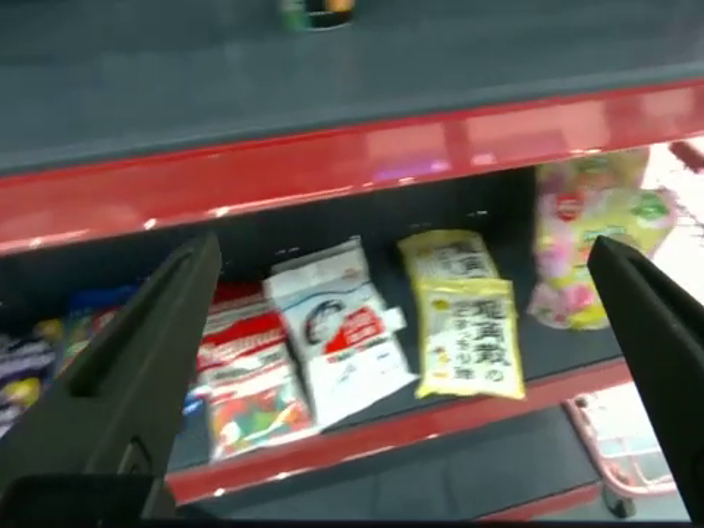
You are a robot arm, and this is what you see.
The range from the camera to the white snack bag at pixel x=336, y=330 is 62.2 centimeters.
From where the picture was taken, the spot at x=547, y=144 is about 30.6 centimeters away.
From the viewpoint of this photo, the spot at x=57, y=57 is 37.2 centimeters away.
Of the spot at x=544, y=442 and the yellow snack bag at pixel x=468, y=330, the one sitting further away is the spot at x=544, y=442.
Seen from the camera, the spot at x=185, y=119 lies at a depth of 29.1 centimeters.
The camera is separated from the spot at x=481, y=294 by 68.4 centimeters.
